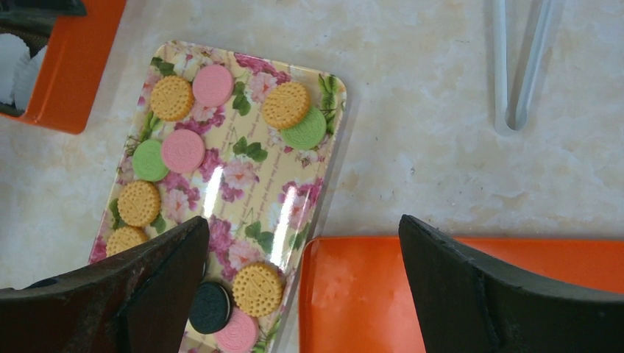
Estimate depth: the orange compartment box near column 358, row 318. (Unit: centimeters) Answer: Around 29 centimetres.
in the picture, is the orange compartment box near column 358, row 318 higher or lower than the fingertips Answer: The orange compartment box near column 358, row 318 is lower in the picture.
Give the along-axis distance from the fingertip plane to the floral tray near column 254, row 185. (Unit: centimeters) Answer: Looks like 12 centimetres.
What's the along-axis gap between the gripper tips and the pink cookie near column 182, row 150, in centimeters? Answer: 15 centimetres more.
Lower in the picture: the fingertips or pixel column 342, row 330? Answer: Pixel column 342, row 330 is lower in the picture.
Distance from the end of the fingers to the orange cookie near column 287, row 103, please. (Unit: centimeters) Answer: Around 17 centimetres to the orange cookie near column 287, row 103.
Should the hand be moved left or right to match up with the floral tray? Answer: Left.
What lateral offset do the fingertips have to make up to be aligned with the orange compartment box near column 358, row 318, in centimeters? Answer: 5 centimetres to the right or so.
